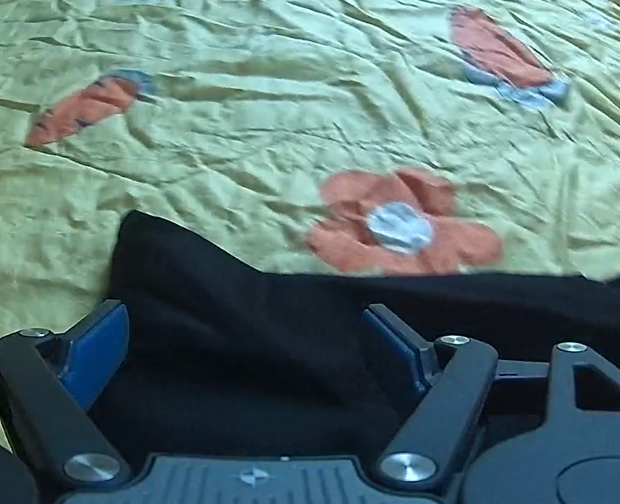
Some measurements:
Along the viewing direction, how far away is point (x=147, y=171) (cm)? 27.3 centimetres
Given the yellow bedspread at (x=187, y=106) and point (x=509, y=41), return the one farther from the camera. point (x=509, y=41)
